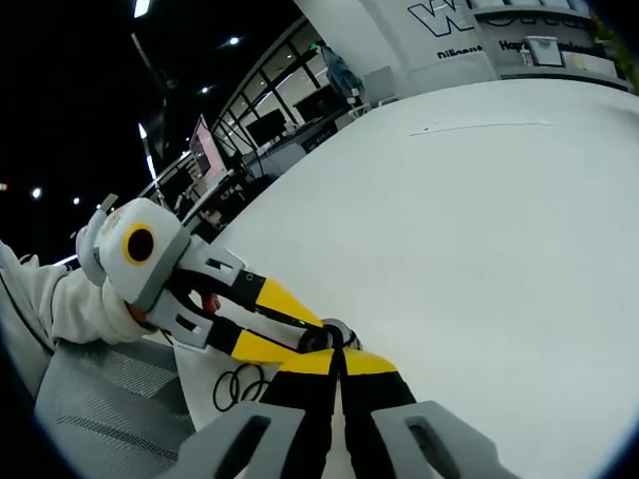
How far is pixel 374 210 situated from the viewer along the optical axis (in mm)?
257

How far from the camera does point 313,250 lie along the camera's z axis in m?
0.264

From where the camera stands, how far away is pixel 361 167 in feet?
1.285

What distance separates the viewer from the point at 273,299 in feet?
0.469

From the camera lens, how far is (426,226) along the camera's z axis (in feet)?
0.620

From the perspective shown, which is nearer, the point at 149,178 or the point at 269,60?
the point at 269,60

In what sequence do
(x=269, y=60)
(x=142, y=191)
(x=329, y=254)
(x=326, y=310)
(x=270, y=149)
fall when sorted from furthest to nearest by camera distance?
(x=142, y=191)
(x=269, y=60)
(x=270, y=149)
(x=329, y=254)
(x=326, y=310)

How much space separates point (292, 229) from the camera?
343 millimetres

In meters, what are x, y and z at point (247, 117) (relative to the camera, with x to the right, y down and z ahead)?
(-1.699, -2.833, 4.478)

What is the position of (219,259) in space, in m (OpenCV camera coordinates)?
(-0.078, 0.015, 0.161)

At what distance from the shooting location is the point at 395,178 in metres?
0.289

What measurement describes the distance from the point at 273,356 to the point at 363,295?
0.085 metres

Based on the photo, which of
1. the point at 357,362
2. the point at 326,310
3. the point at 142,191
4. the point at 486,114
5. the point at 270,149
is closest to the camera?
the point at 357,362

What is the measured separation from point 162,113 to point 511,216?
0.803 m

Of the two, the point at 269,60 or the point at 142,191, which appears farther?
the point at 142,191

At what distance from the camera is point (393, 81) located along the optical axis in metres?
1.720

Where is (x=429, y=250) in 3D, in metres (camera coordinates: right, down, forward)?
(0.089, 0.009, 0.167)

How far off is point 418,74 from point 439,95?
12.78 inches

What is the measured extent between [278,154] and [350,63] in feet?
4.251

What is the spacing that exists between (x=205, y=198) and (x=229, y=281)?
627 millimetres

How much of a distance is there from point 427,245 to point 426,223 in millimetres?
29

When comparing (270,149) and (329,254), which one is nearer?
(329,254)

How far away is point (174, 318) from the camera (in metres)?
0.132
